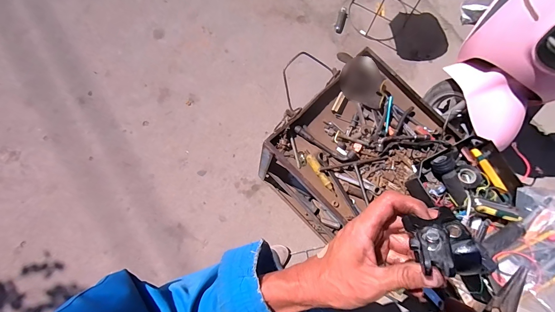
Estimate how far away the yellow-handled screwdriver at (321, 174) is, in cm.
74.2
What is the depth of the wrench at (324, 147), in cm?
75.2
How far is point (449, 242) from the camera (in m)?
0.224
